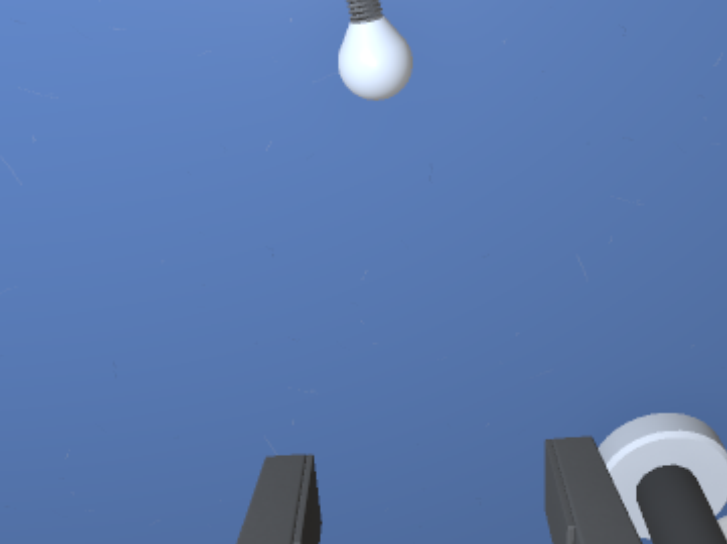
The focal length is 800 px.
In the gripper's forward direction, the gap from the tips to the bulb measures 27.9cm.
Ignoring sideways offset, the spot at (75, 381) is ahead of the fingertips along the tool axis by 31.7cm.
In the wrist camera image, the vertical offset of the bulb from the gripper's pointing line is 1.1cm up.
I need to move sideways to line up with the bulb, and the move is 1.7cm to the left.
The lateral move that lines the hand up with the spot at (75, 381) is 20.3cm to the left.
